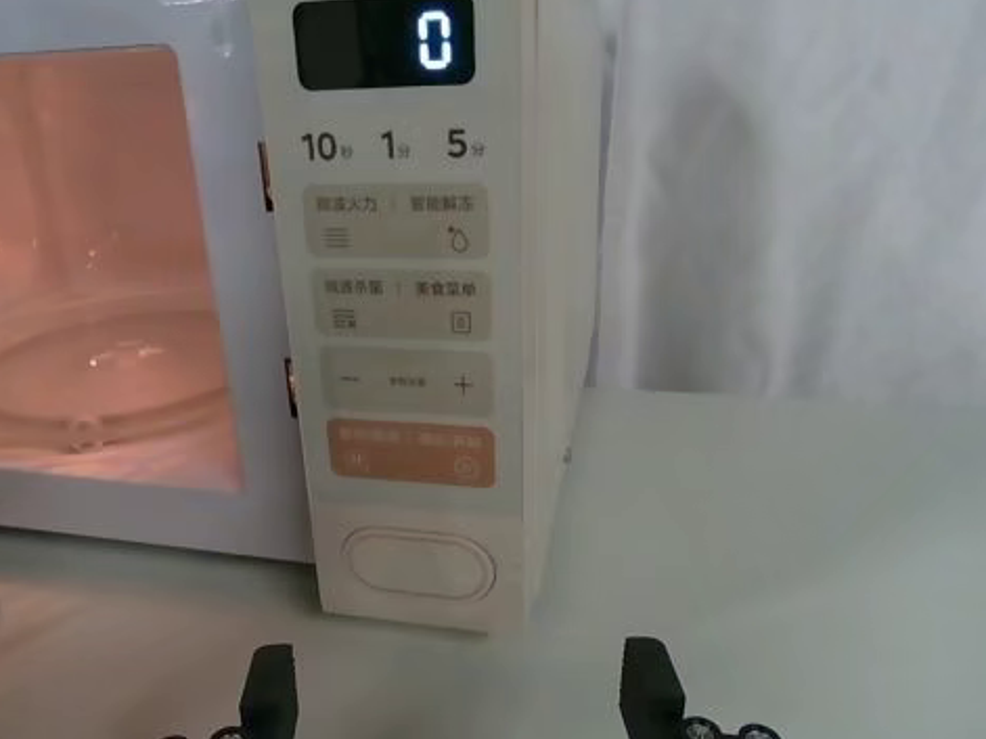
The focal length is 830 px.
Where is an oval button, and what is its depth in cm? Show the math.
Position in the image: (413, 564)
Edges: (345, 554), (494, 573)
Span in pixels = √((494 - 345)² + (573 - 554)²) = 150 px
Physical span ≈ 5.6 cm
Distance = focal length × physical span / span in pixels = 830 × 5.6 / 150 = 31.0 cm
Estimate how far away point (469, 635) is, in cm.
32.9
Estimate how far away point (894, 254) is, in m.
0.544
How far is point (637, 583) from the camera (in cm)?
35.6
